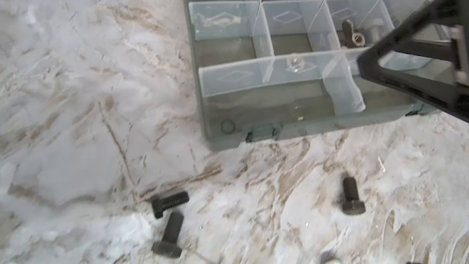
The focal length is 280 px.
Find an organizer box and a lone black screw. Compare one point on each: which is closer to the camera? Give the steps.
Organizer box: pixel (240, 139), depth ≈ 24.6 cm
Lone black screw: pixel (352, 194), depth ≈ 28.4 cm
Compare the depths: 24.6 < 28.4
Answer: organizer box
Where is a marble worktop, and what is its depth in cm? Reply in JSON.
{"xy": [46, 35], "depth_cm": 29.3}
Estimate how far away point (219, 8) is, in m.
0.28
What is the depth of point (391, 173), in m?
0.31
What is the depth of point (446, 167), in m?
0.33
